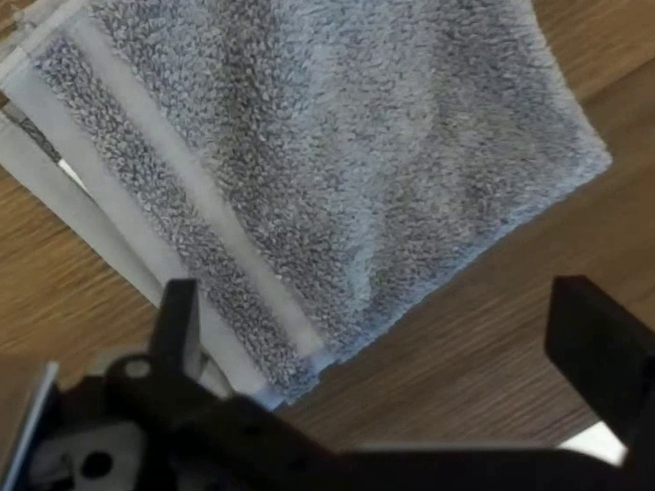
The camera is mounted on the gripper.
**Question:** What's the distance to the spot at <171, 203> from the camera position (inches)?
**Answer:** 8.9 inches

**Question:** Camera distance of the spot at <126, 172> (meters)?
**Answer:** 0.220 meters

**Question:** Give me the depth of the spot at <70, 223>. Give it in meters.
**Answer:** 0.231 meters

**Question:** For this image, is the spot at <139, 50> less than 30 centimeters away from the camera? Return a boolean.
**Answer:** True

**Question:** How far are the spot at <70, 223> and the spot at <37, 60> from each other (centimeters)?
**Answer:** 5.9 centimeters

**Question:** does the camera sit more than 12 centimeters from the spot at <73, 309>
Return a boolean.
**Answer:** True

